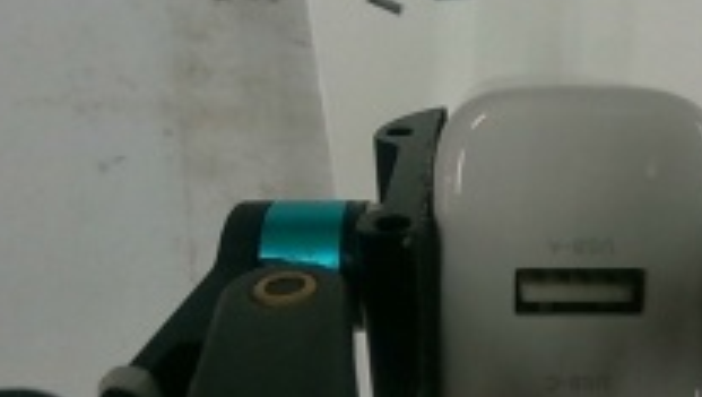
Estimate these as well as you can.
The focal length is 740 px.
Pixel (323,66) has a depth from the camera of 15.9 cm.
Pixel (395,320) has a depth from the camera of 9.0 cm.
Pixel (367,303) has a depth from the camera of 9.0 cm.
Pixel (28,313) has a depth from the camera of 21.2 cm.
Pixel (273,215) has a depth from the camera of 10.1 cm.
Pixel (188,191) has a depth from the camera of 19.9 cm.
